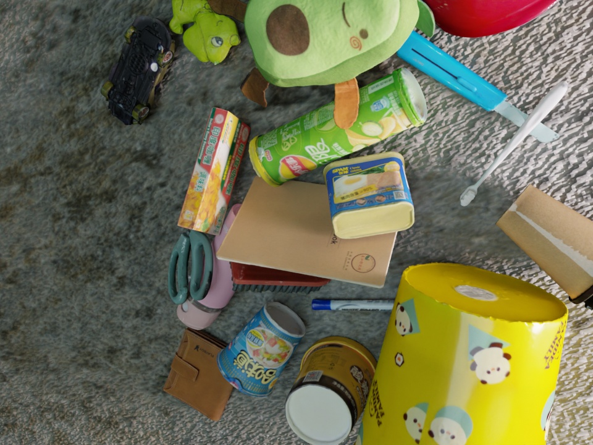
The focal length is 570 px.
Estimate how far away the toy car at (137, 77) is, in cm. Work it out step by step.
Edge pixels: (160, 20), (117, 118)
Actual span across the view ≈ 14.8 cm
Span in pixels = √((160 - 117)² + (118 - 20)²) = 107 px
Depth = focal length × actual span / span in pixels = 570 × 14.8 / 107 = 78.8 cm
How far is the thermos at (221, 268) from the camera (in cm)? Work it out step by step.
Edge pixels: (240, 204), (179, 319)
Actual span across the view ≈ 19.0 cm
Span in pixels = √((240 - 179)² + (319 - 204)²) = 130 px
Depth = focal length × actual span / span in pixels = 570 × 19.0 / 130 = 83.3 cm
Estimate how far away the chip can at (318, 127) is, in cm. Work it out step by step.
Edge pixels: (254, 171), (423, 92)
Actual span across the view ≈ 22.9 cm
Span in pixels = √((423 - 254)² + (171 - 92)²) = 187 px
Depth = focal length × actual span / span in pixels = 570 × 22.9 / 187 = 69.8 cm
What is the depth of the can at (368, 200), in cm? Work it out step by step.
Edge pixels: (329, 203), (409, 189)
Actual span across the view ≈ 9.9 cm
Span in pixels = √((409 - 329)² + (203 - 189)²) = 81 px
Depth = focal length × actual span / span in pixels = 570 × 9.9 / 81 = 69.7 cm
